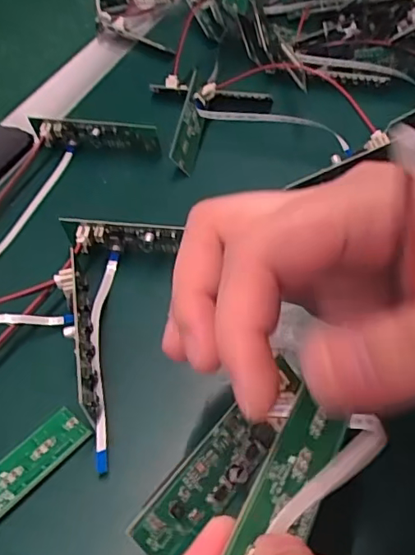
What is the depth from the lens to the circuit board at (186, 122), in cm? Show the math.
Edge pixels: (196, 70), (172, 162)
True size across the line of sight ~ 5.9 cm
Size in the image = sqrt((196 - 172)**2 + (162 - 70)**2) = 95 px
Focal length ~ 550 px
Distance = focal length * true size / size in the image = 550 * 5.9 / 95 = 34.2 cm
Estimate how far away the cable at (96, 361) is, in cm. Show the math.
Edge pixels: (111, 251), (98, 475)
True size across the line of sight ~ 9.5 cm
Size in the image = sqrt((111 - 98)**2 + (475 - 251)**2) = 224 px
Distance = focal length * true size / size in the image = 550 * 9.5 / 224 = 23.3 cm
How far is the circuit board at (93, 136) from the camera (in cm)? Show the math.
Edge pixels: (33, 130), (158, 140)
True size across the line of sight ~ 7.8 cm
Size in the image = sqrt((158 - 33)**2 + (140 - 130)**2) = 125 px
Distance = focal length * true size / size in the image = 550 * 7.8 / 125 = 34.3 cm
